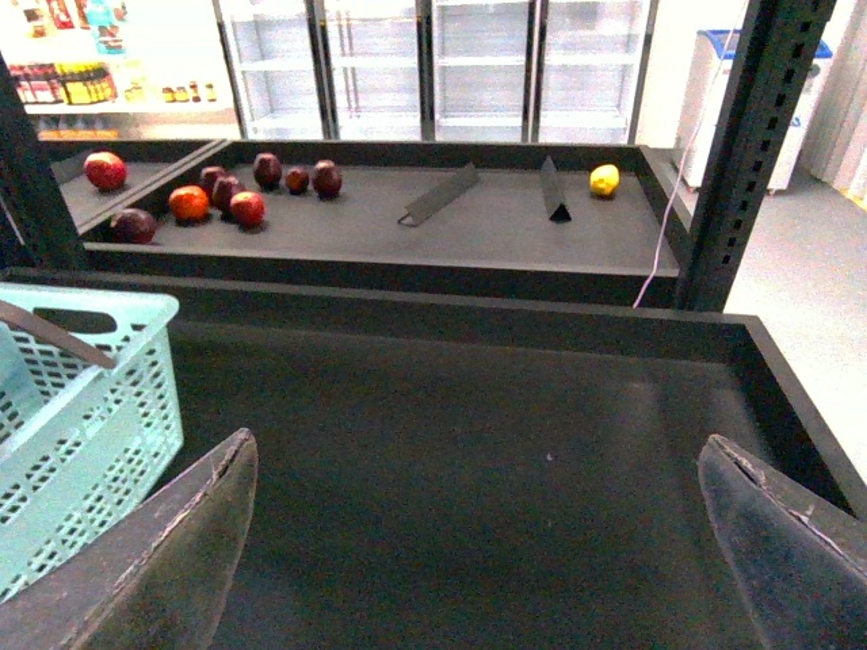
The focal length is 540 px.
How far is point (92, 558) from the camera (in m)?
0.066
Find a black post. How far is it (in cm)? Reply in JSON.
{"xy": [751, 149], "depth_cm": 65.6}
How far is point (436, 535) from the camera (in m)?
0.555
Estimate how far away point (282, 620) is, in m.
0.479
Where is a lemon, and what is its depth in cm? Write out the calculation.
Position in the image: (603, 179)
Edges: (604, 164), (604, 198)
Apparent size = 198 - 164 = 34 px
Actual size: about 8.4 cm
Depth = focal length * actual size / apparent size = 540 * 8.4 / 34 = 133.4 cm
